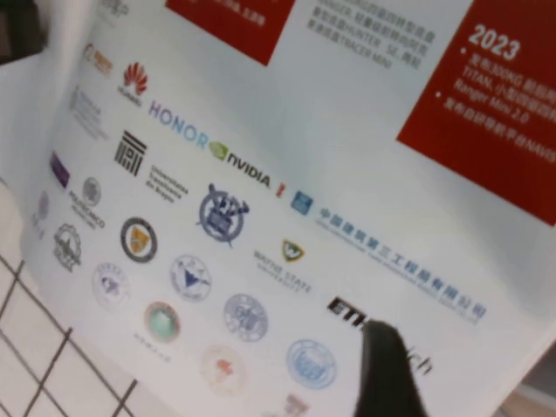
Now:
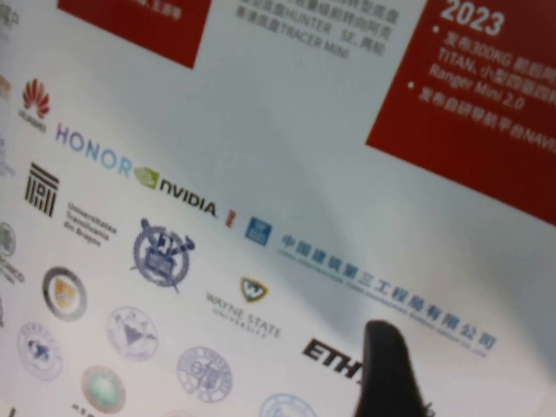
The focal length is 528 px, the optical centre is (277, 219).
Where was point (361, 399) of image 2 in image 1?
on the gripper
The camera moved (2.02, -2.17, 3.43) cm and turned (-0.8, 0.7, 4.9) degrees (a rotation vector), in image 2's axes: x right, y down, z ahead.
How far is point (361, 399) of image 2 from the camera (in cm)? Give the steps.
Match in image 1: it moves with the camera, so can't triangulate
Estimated depth ≈ 8.6 cm
